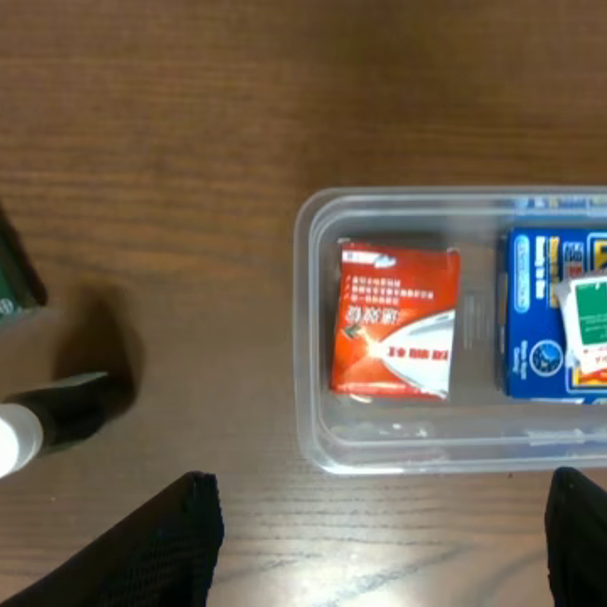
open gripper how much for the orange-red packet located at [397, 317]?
approx. 6.6 cm

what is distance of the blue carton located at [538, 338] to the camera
approx. 32.6 cm

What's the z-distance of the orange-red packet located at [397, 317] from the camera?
approx. 31.1 cm

